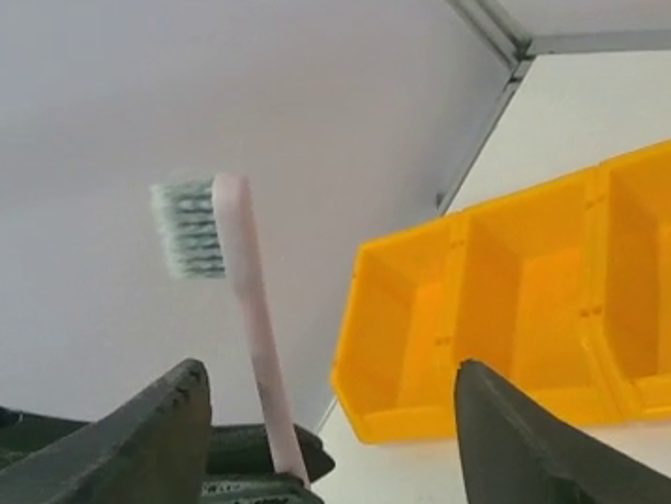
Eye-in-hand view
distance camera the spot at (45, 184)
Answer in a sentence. The spot at (45, 184) appears at a camera distance of 24.2 inches.
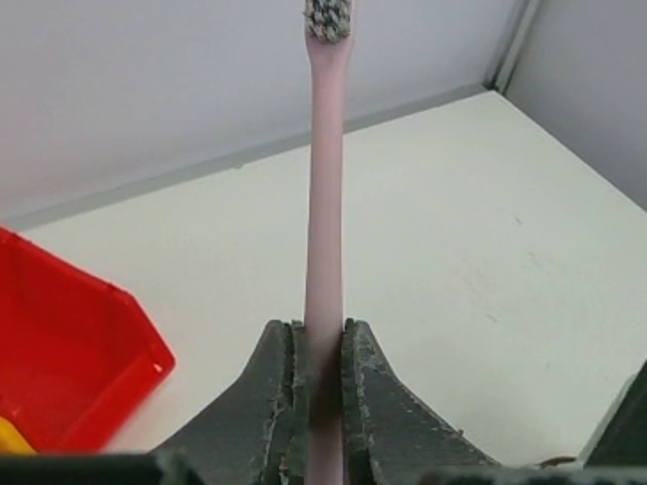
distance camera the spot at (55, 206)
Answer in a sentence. The spot at (55, 206) appears at a camera distance of 26.5 inches.
